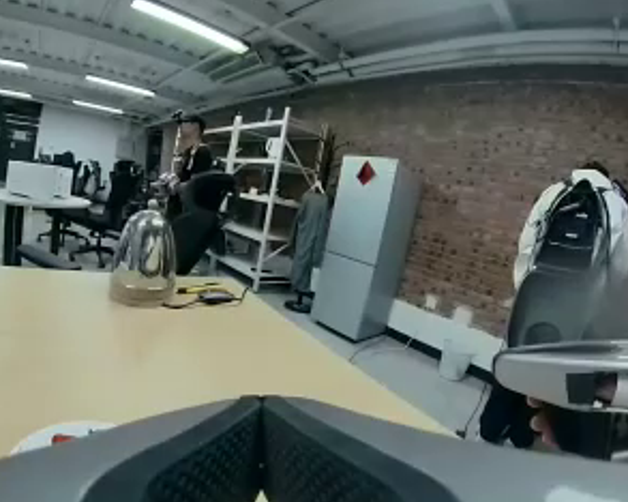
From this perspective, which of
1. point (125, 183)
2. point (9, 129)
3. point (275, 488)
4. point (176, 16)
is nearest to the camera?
point (275, 488)

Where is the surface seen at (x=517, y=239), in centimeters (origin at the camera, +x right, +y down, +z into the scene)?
(159.9, -8.6, 240.2)

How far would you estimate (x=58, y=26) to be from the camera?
8.537 feet

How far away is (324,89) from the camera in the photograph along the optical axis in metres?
3.638

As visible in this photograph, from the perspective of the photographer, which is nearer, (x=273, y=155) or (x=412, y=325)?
(x=412, y=325)

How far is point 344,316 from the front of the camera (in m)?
2.707

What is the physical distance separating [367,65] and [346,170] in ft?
3.878

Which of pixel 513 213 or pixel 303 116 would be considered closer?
pixel 513 213

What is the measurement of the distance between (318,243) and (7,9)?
4451 mm

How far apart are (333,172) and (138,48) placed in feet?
9.906

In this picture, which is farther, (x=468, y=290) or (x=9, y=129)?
(x=9, y=129)

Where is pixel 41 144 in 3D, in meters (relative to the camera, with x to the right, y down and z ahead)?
(-4.117, -1.662, 3.739)

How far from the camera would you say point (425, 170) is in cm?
288.9

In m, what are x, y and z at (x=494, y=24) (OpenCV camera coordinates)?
(1.618, -1.905, 2.335)

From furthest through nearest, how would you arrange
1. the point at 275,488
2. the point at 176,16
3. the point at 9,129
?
the point at 9,129, the point at 176,16, the point at 275,488

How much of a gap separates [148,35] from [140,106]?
4.666ft

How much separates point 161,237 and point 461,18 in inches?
121.24

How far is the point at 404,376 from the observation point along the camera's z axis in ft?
7.545

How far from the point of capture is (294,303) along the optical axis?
3.209 m

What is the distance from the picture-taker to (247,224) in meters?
4.293

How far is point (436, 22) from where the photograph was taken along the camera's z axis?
2536 mm

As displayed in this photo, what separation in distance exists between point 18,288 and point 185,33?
12.979 feet

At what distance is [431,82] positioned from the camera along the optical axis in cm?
283.0
